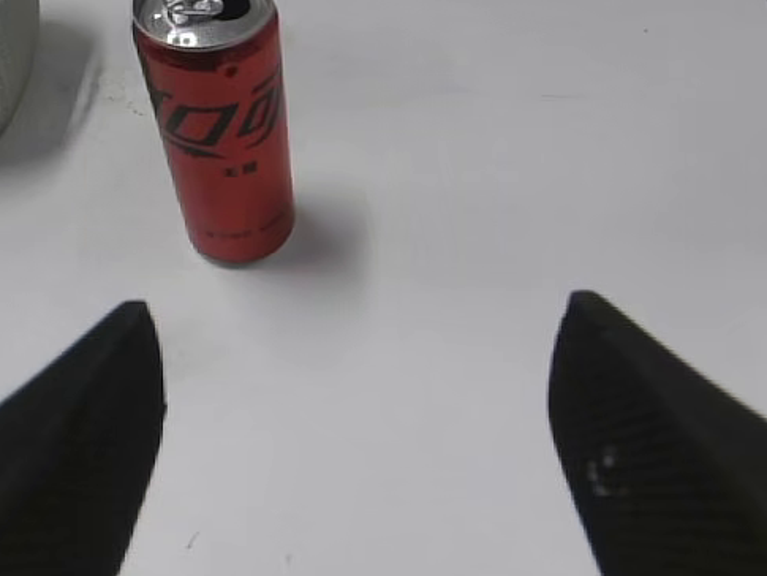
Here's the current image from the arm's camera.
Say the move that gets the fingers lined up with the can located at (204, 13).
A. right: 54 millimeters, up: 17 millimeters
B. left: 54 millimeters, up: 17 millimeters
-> B. left: 54 millimeters, up: 17 millimeters
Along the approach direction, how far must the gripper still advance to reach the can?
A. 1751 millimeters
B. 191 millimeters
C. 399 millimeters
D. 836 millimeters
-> B. 191 millimeters
